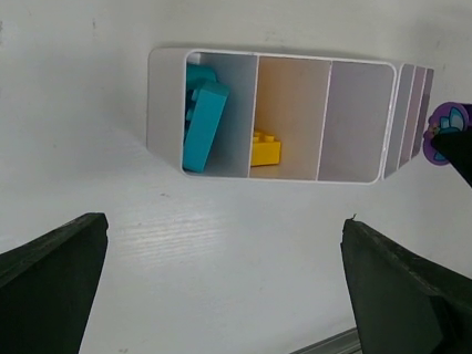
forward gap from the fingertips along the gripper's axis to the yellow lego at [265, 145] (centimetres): 17
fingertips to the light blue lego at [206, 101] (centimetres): 18
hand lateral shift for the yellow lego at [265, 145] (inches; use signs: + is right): 1
